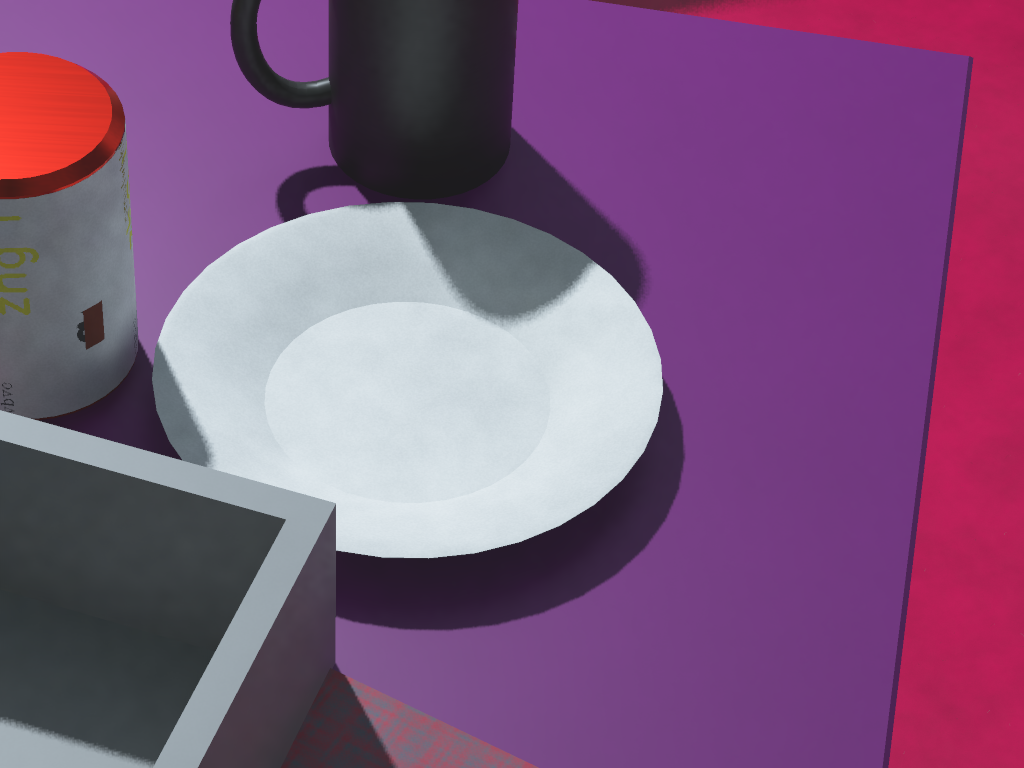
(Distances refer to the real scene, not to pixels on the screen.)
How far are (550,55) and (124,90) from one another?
0.557 ft

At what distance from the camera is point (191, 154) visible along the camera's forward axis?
3.784 ft

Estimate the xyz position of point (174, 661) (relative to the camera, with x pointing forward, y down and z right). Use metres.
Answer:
(0.970, 0.089, -0.108)

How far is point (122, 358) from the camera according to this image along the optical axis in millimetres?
1051

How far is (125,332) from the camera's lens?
3.432ft

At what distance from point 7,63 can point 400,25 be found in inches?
5.86

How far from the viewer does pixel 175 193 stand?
1.137m

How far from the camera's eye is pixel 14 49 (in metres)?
1.194

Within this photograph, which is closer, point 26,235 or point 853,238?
point 26,235

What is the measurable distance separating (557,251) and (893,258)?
0.130 m

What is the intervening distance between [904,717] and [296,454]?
1078 mm

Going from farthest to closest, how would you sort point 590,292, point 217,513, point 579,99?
1. point 579,99
2. point 590,292
3. point 217,513

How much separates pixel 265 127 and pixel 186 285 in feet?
0.309

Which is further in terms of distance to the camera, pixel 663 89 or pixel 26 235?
pixel 663 89

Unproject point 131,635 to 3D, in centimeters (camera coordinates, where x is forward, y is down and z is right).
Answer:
(97.7, 8.1, -12.3)

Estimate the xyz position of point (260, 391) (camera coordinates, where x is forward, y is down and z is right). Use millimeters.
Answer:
(1057, 3, -88)

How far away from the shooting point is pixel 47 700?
956 mm

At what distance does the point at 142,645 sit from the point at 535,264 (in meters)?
0.218

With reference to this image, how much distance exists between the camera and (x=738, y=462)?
1.049 meters

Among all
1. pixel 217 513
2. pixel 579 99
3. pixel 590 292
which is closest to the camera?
pixel 217 513

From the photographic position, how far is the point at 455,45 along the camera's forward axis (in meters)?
1.092

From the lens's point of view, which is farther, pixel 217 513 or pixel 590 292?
pixel 590 292

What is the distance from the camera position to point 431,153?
3.691 feet
